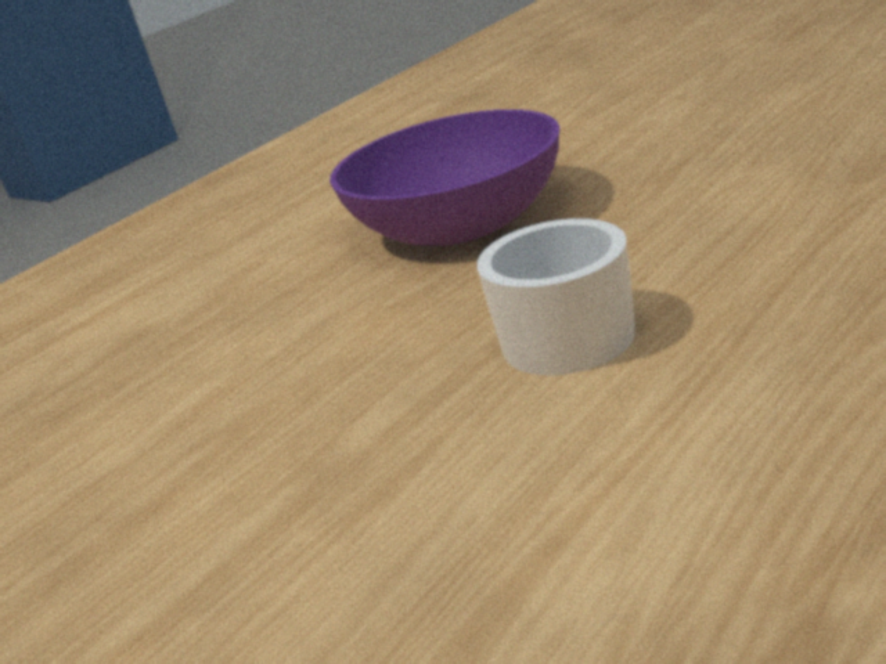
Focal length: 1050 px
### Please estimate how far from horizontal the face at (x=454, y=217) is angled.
About 62°.

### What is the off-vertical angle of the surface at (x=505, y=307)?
About 3°.

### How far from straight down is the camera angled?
About 63°.

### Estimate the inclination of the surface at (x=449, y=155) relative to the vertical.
About 33°.

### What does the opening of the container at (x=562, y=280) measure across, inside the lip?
About 43 mm.

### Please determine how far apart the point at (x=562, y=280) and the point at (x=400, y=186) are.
About 204 mm.

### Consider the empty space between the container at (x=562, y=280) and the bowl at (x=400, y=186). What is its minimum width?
About 59 mm.

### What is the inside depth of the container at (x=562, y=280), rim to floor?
About 29 mm.

